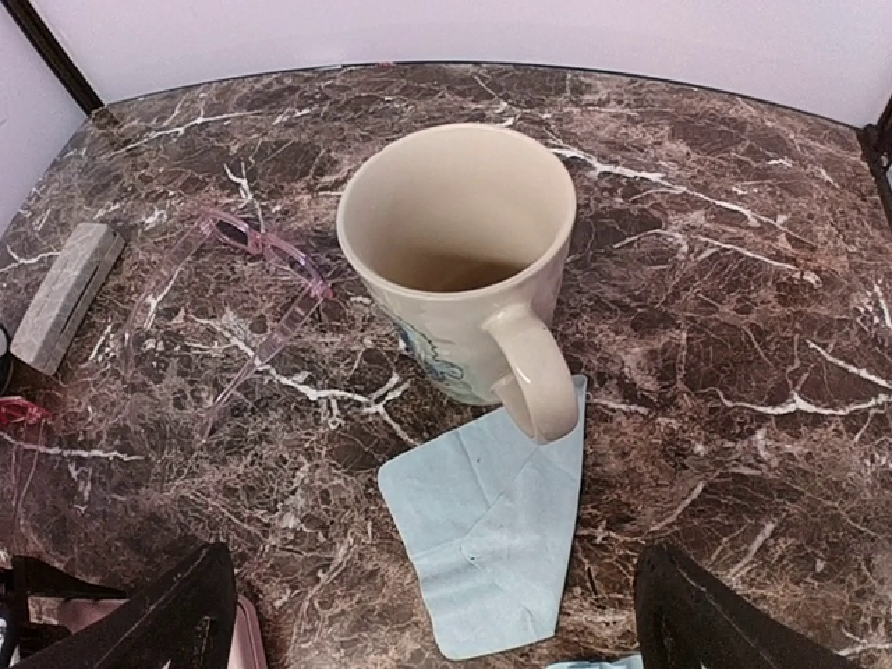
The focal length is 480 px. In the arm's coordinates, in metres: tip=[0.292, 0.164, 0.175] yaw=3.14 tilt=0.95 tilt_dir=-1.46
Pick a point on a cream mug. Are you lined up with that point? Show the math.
Cream mug: pixel (456, 216)
Going straight down, the gripper lands at: (483, 574)
Gap right in the image ≈ 0.001 m
Gap up in the image ≈ 0.162 m
Image right, in the arm's axes = (cos(yaw), sin(yaw)) = (cos(3.14), sin(3.14)) = (-1.000, 0.002)
Image up, in the arm's axes = (-sin(yaw), cos(yaw)) = (-0.002, -1.000)
Move = gap right × image right + gap up × image up = 0.001 × (-1.000, 0.002) + 0.162 × (-0.002, -1.000) = (-0.001, -0.162) m
Target = tip + move = (0.292, 0.164) + (-0.001, -0.162) = (0.291, 0.002) m
Distance to move = √((-0.001)² + (-0.162)²) = 0.162 m
Lined up (within 0.02 m)? 0.162 ≥ 0.02, so no
